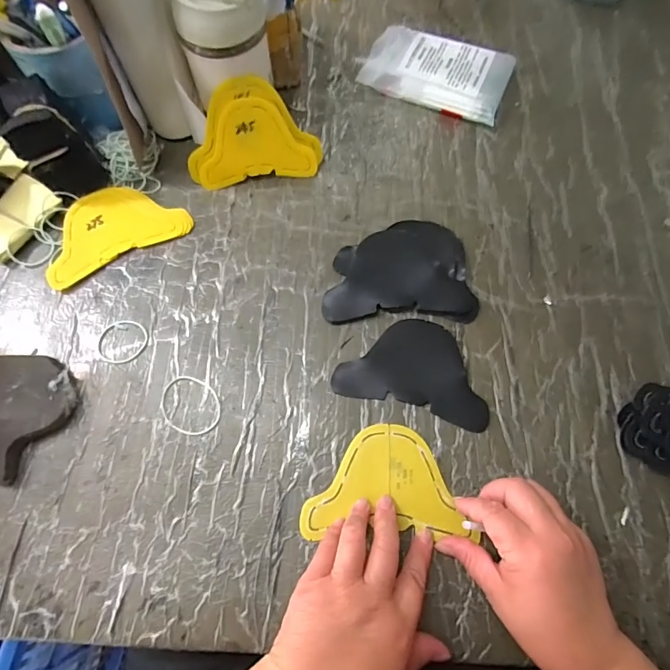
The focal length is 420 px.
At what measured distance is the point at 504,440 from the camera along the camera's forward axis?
1.192 ft

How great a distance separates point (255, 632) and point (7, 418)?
27.3cm

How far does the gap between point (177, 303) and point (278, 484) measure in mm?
203

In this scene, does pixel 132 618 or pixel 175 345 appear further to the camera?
pixel 175 345

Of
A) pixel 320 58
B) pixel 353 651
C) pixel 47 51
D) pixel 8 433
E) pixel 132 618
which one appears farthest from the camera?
pixel 320 58

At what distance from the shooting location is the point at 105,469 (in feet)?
1.168

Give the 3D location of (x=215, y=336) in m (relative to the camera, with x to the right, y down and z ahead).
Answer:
(-0.117, 0.001, 0.404)

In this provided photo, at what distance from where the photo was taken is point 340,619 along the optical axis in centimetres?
26.0

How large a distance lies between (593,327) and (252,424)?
1.108 ft

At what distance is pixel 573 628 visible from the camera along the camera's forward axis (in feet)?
0.840

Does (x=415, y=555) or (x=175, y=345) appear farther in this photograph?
(x=175, y=345)

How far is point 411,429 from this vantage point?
14.46 inches

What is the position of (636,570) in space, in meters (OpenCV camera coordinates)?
(0.234, 0.183, 0.323)

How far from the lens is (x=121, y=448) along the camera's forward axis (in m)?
0.364

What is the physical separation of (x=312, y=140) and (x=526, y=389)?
1.121 feet

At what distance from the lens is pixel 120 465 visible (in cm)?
35.8

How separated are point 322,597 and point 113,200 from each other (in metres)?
0.433

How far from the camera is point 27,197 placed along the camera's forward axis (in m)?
0.441

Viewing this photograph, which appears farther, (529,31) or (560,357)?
(529,31)

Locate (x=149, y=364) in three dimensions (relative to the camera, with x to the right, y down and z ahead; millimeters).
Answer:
(-175, 28, 392)

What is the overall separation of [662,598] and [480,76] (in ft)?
1.781

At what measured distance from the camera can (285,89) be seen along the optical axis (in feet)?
1.718

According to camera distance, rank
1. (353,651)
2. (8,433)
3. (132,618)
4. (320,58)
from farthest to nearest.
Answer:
(320,58) → (8,433) → (132,618) → (353,651)
